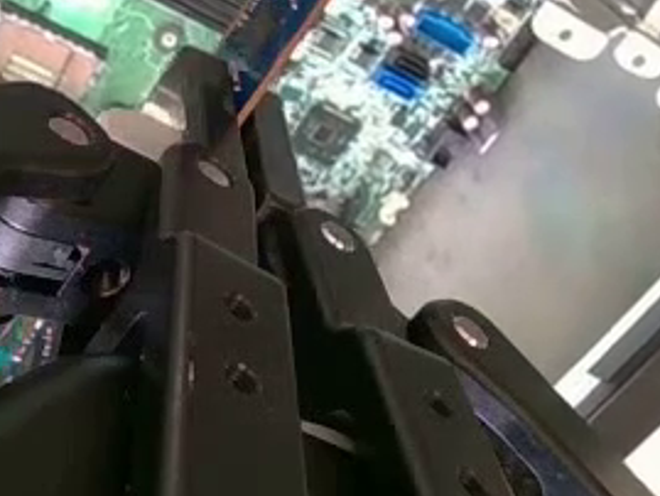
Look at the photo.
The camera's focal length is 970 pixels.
Q: ok so the spot at pixel (393, 288) and the spot at pixel (128, 163), which one is further away from the camera in this shot
A: The spot at pixel (393, 288).
Q: Distance of the spot at pixel (123, 170) from camera < 300 millimeters? Reply YES or NO.
A: YES.
Q: Estimate how far from the lens the spot at pixel (207, 480) is.
A: 71 millimeters.
